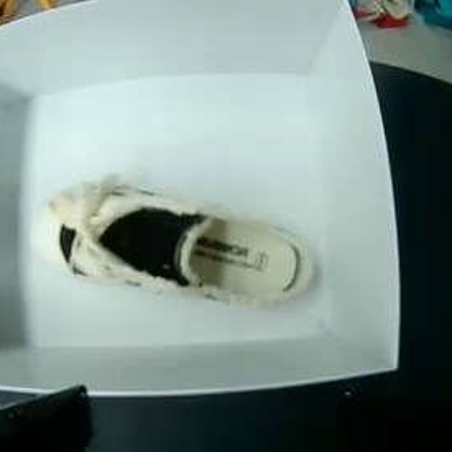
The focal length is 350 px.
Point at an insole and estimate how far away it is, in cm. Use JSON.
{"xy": [239, 258], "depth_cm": 31.7}
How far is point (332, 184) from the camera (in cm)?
31.1
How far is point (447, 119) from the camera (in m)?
0.346
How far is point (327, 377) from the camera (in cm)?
21.0
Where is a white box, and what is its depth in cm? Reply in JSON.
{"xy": [227, 97], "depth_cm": 34.1}
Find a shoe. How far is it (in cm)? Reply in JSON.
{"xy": [110, 230], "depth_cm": 28.2}
